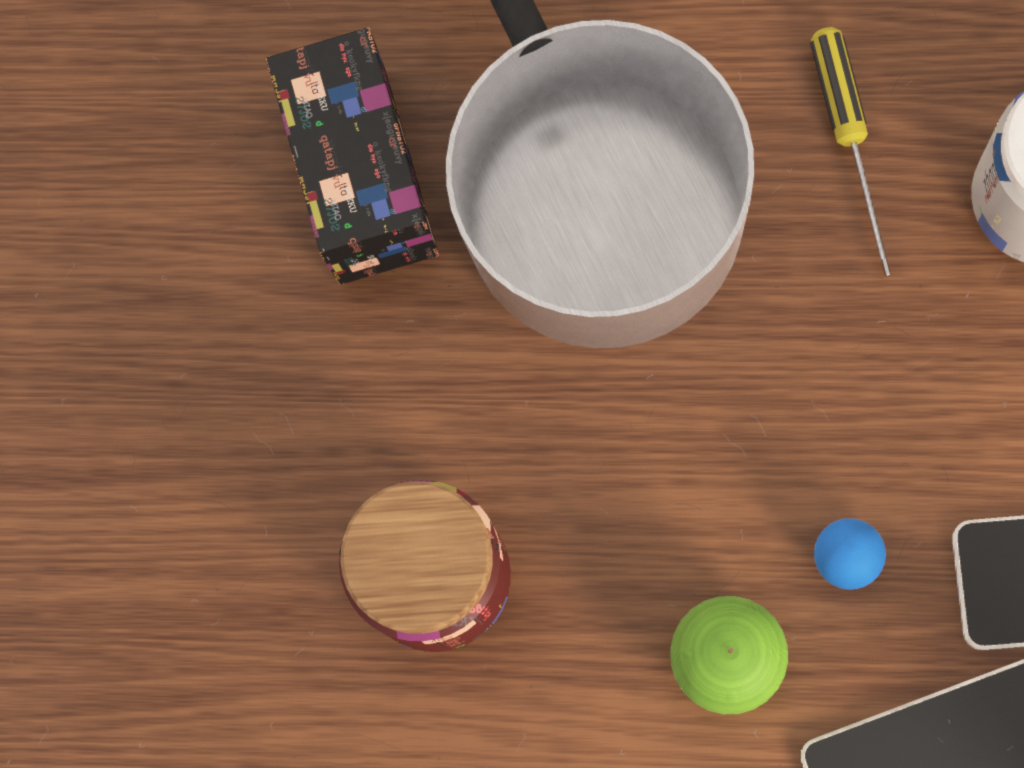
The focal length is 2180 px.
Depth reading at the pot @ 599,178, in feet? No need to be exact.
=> 4
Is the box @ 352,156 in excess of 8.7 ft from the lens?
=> No.
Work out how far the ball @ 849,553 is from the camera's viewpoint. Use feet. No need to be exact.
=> 4
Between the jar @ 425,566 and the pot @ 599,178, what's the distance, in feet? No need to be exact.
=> 1
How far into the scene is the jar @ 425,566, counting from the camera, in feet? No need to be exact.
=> 4
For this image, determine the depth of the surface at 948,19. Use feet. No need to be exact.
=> 4
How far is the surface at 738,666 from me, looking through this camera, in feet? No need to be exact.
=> 4
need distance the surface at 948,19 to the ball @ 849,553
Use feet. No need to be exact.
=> 1
